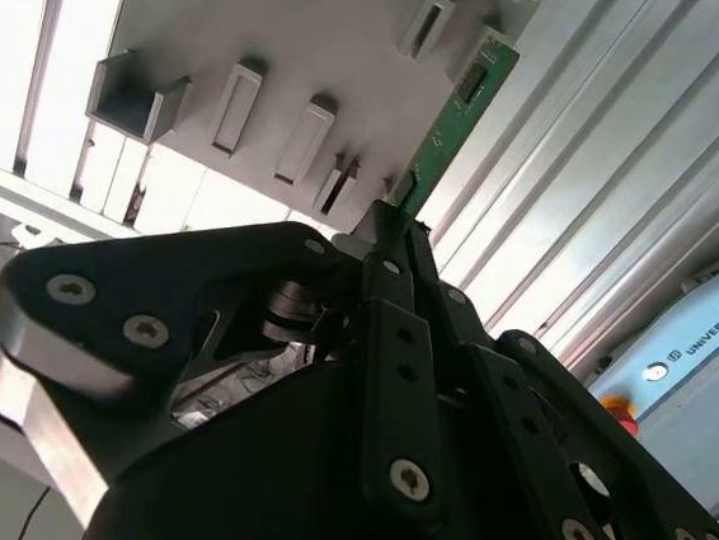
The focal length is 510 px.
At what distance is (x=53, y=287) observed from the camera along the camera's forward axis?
0.242ft

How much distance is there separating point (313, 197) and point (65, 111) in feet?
0.560

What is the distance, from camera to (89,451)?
0.216ft

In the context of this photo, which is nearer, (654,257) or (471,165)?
(471,165)

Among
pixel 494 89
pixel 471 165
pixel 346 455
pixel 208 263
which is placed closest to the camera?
pixel 346 455

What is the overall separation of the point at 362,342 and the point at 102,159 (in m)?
0.318

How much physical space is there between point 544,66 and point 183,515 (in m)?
0.312

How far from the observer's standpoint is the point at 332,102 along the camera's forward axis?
0.307 meters

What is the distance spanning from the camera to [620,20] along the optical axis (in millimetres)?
284

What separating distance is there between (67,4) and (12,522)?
1.680 m

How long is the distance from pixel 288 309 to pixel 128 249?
38 millimetres

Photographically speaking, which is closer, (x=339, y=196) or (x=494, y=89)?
(x=494, y=89)

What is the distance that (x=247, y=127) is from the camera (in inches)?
12.46

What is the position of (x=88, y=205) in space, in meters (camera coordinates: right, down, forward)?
(-0.195, -0.047, 0.360)

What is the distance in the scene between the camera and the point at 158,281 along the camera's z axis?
0.278 ft

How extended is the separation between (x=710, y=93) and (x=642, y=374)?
196 mm

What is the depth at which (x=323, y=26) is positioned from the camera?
28.5 centimetres

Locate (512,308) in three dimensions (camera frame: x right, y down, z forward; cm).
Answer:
(11.9, 3.0, 39.1)

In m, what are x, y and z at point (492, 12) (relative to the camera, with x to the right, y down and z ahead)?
(0.074, -0.144, 0.278)

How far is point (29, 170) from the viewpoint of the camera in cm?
34.8

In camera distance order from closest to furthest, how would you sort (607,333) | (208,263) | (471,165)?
(208,263)
(471,165)
(607,333)

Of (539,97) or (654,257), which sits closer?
(539,97)

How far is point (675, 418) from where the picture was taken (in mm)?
399
